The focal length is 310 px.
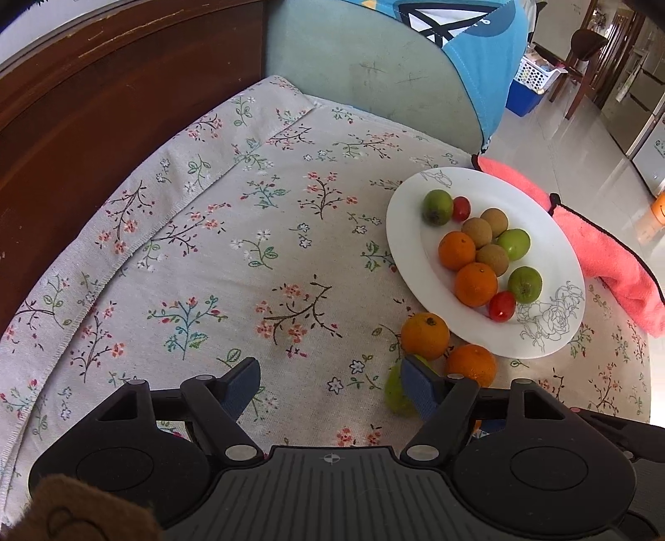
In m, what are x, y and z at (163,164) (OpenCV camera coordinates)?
(-0.143, -0.104, 0.220)

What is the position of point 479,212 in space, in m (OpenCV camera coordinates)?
(0.144, -0.074, 0.277)

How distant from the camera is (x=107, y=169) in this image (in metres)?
0.188

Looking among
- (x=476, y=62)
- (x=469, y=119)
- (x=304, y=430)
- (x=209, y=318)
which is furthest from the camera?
(x=469, y=119)

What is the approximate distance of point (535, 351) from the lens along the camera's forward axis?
0.193 meters

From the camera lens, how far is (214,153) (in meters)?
0.259

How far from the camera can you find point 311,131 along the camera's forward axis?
0.330m

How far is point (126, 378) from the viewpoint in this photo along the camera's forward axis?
16.5cm

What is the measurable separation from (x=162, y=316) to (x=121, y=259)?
0.062 meters

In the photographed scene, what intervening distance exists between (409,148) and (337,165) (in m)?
0.105

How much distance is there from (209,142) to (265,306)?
17.3 centimetres

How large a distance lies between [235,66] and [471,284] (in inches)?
13.36

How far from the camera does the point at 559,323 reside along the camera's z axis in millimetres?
208

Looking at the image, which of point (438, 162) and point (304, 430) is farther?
point (438, 162)

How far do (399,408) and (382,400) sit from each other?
0.013m

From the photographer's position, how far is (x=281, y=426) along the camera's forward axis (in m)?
0.167

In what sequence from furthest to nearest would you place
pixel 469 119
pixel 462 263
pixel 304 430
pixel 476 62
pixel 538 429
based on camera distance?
pixel 469 119
pixel 476 62
pixel 462 263
pixel 304 430
pixel 538 429

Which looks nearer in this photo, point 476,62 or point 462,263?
point 462,263

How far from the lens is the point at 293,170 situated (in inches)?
11.08

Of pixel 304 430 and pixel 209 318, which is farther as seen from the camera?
pixel 209 318

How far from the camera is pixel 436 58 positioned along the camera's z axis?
0.897 feet

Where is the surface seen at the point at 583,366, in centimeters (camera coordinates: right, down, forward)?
(23.2, 7.3, 21.1)
